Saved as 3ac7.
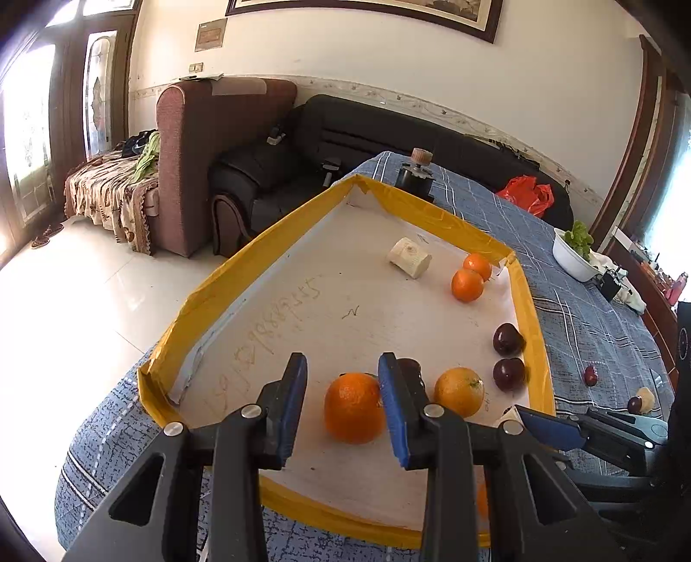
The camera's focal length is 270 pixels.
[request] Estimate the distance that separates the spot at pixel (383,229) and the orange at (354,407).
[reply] around 0.228 m
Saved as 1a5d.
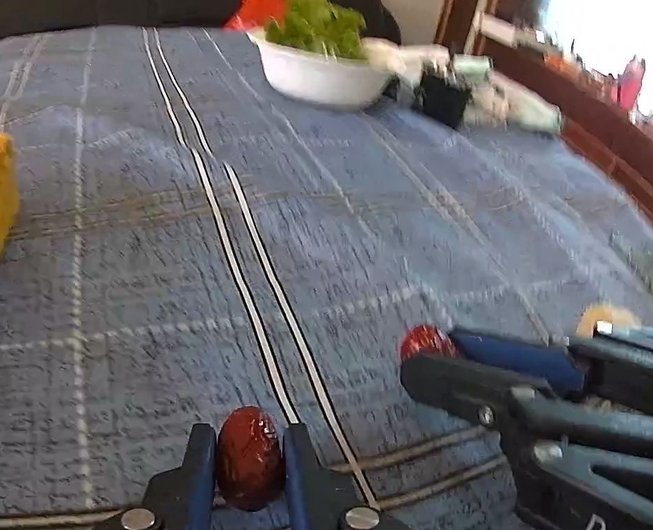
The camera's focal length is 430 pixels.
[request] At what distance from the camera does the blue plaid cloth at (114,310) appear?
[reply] around 0.155 m
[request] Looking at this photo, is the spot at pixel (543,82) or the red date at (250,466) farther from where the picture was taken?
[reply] the spot at pixel (543,82)
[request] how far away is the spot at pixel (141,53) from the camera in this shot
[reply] around 0.432 m
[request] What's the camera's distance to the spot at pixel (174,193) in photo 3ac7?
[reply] around 0.989 m
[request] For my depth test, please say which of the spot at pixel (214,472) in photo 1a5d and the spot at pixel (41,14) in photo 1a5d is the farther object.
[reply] the spot at pixel (41,14) in photo 1a5d
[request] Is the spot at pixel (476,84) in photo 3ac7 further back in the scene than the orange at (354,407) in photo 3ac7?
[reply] yes
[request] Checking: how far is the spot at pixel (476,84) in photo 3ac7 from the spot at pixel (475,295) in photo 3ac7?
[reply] around 1.709 m
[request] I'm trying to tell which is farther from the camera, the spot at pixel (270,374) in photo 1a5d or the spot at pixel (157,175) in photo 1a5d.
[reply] the spot at pixel (157,175) in photo 1a5d
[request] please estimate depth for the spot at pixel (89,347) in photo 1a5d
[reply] around 0.138 m
